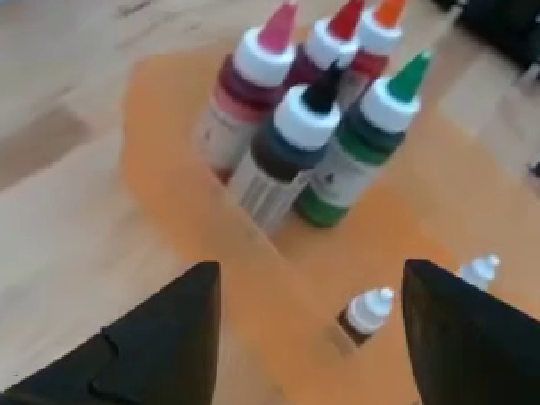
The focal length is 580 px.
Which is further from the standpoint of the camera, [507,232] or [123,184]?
[507,232]

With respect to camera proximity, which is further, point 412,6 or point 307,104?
point 412,6

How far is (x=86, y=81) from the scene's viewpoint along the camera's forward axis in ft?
1.21

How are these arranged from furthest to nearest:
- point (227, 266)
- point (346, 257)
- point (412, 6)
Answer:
point (412, 6), point (346, 257), point (227, 266)

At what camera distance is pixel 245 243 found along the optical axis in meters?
0.27

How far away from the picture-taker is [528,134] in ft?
1.90

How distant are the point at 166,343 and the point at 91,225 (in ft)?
0.81

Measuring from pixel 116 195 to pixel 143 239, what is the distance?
3.2 cm

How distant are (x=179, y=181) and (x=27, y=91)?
0.13 m

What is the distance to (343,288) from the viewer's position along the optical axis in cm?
35.2

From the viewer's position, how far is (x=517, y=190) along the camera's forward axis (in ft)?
1.23

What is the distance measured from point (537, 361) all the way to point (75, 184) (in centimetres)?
28.7

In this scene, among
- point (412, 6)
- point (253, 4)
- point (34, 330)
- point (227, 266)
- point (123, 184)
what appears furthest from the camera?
point (412, 6)

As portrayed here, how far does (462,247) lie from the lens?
1.335 ft

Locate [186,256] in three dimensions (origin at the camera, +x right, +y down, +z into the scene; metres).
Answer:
(-0.045, 0.029, 0.313)

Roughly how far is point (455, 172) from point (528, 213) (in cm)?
5.3

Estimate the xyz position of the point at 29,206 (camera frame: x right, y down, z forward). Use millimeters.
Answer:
(-124, 2, 296)

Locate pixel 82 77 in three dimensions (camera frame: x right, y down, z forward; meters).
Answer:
(-0.121, -0.081, 0.370)

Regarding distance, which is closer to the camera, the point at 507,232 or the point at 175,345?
the point at 175,345

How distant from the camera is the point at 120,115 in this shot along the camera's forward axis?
0.36m

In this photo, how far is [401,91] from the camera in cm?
30.2

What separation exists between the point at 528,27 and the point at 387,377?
49.6cm

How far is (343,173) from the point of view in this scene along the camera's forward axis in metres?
0.34
